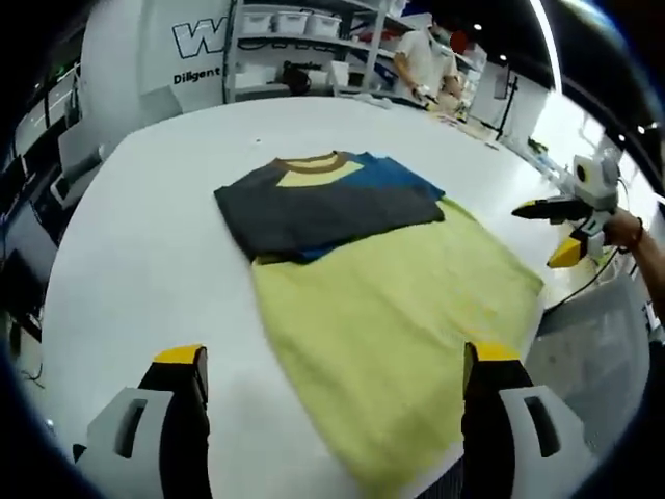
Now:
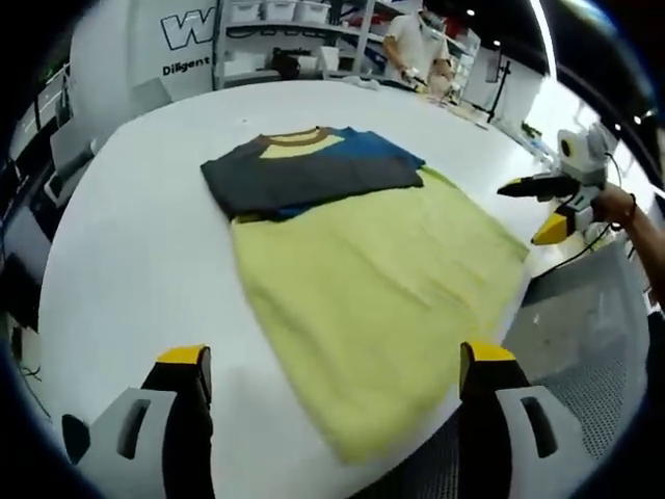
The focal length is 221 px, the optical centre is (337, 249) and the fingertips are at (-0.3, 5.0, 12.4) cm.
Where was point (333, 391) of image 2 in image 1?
[348, 421]
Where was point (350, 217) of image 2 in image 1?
[373, 257]
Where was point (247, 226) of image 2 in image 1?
[269, 267]
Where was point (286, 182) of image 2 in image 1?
[306, 217]
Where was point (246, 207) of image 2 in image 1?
[266, 246]
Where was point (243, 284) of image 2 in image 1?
[265, 327]
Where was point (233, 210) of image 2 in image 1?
[252, 249]
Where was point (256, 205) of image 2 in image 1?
[276, 244]
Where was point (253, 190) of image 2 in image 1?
[272, 226]
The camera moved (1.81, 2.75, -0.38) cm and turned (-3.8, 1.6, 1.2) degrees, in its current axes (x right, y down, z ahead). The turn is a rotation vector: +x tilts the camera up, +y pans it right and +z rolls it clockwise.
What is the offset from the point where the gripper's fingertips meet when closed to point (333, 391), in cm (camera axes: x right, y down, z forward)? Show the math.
Match in image 1: (348, 421)
Lens distortion: too large to triangulate
Depth by eye ≈ 13.1 cm
Right of the camera ≈ -0.3 cm
Down from the camera ≈ 9.9 cm
Offset = (right, down, depth) − fingertips = (-0.3, 9.9, 13.1) − (-0.3, 5.0, 12.4) = (0.0, 4.9, 0.7) cm
Would closing now pinch that exact spot? no
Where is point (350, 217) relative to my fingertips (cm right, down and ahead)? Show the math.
Match in image 1: (373, 257)
Lens distortion: small
With the camera's turn undone = (373, 257) rotated by (3.8, -1.6, -1.2) degrees = (367, 242)
Parallax in y = 242 − 217 = 25 px
Pixels from centre = 242 − 249 = -7 px
Depth = (focal length × move down − pixels from centre × move ahead) / parallax = (221 × 2.75 − (-7) × (-0.38)) / 25 = (607.75 − 2.66) / 25 = 605.09 / 25 = 24.2 cm
Right of the camera = (x − centre x) × depth / focal length = (350 − 337) × 24.2 / 221 = 1.4 cm
Down from the camera = (y − centre y) × depth / focal length = (217 − 249) × 24.2 / 221 = -3.5 cm
Offset = (right, down, depth) − fingertips = (1.4, -3.5, 24.2) − (-0.3, 5.0, 12.4) = (1.7, -8.5, 11.8) cm
Would closing now pinch that exact spot? no
